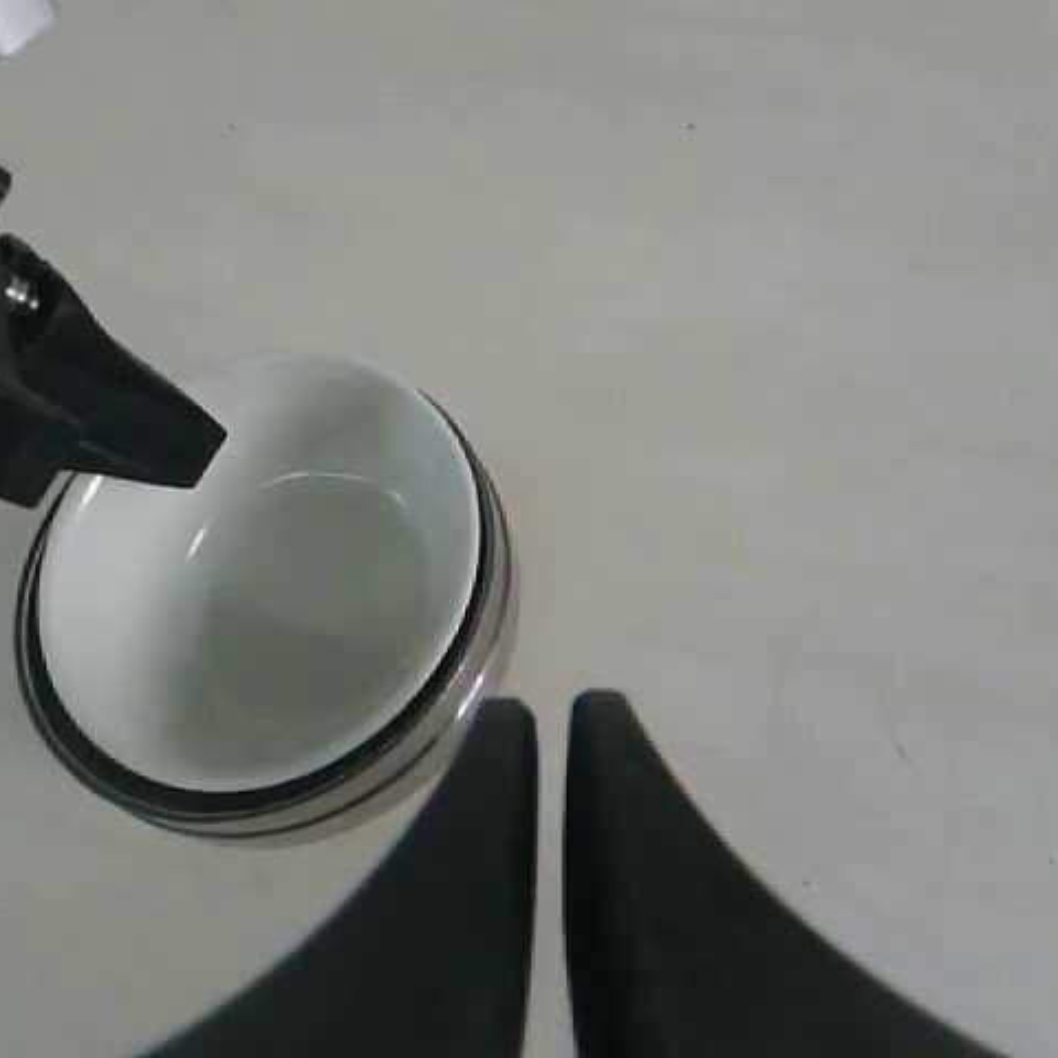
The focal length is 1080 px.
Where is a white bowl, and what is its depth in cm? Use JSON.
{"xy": [239, 627], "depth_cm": 36.4}
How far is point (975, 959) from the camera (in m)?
0.304
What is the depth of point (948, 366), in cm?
39.3
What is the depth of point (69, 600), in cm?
31.2
